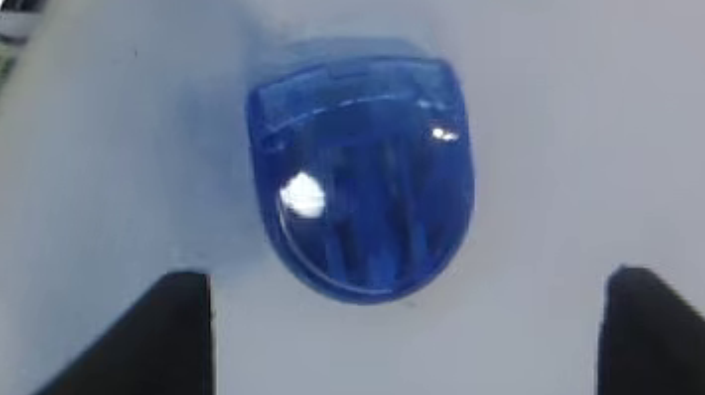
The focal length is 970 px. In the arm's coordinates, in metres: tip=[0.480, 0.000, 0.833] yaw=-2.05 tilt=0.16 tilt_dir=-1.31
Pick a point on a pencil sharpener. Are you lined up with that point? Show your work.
Pencil sharpener: pixel (360, 165)
Going straight down, the gripper lands at: (375, 209)
Offset right in the picture: about -0.003 m
Offset up in the picture: about 0.008 m
Picture right, in the arm's axes = (cos(yaw), sin(yaw)) = (cos(-2.05), sin(-2.05)) = (-0.461, -0.887)
Picture up, in the arm's axes = (-sin(yaw), cos(yaw)) = (0.887, -0.461)
Move = offset right * picture right + offset up * picture up = -0.003 * (-0.461, -0.887) + 0.008 * (0.887, -0.461) = (0.008, -0.001) m
Target = tip + move = (0.480, 0.000) + (0.008, -0.001) = (0.488, -0.001) m
Distance to move = sqrt(0.008^2 + (-0.001)^2) = 0.008 m
Lined up (within 0.02 m)? 0.008 < 0.02, so yes
